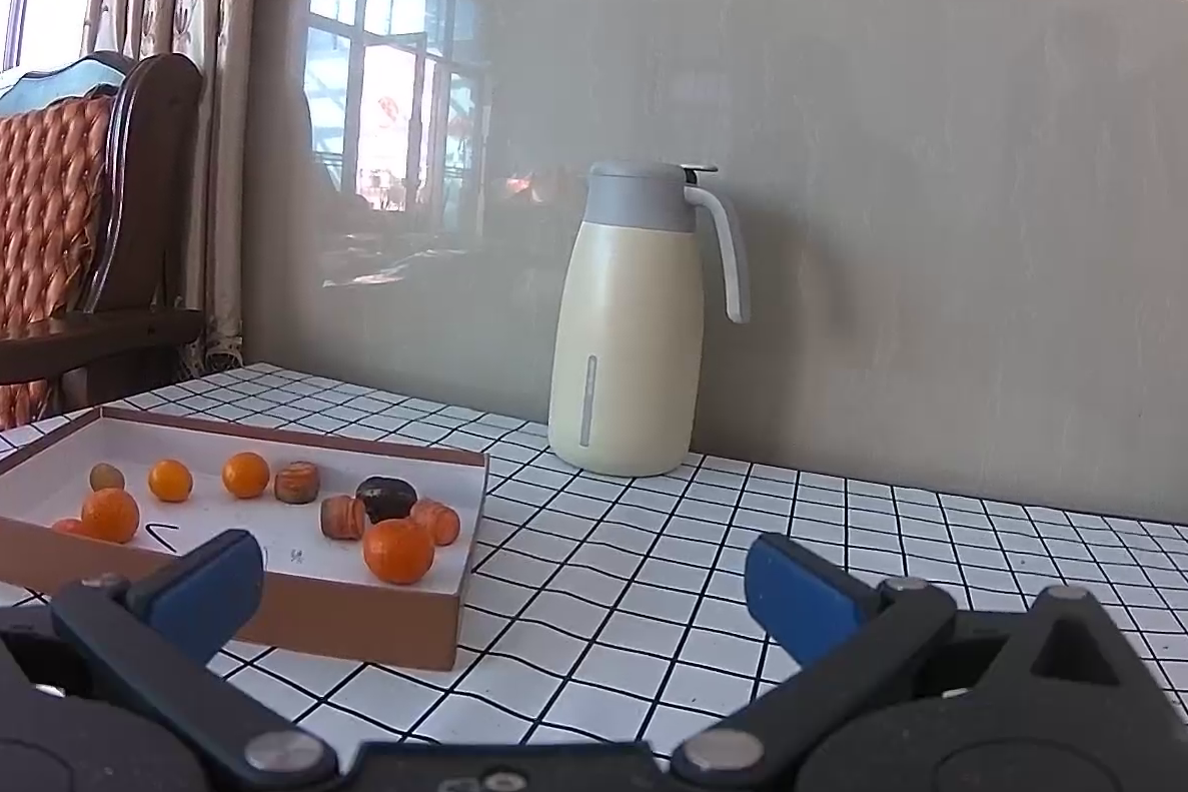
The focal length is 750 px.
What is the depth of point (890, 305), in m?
0.668
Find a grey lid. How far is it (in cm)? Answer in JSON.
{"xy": [633, 194], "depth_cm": 62.4}
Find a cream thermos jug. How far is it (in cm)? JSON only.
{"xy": [627, 361], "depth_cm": 63.7}
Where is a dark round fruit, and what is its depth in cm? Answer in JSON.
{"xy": [387, 497], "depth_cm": 51.2}
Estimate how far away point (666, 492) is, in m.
0.629
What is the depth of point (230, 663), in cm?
34.8
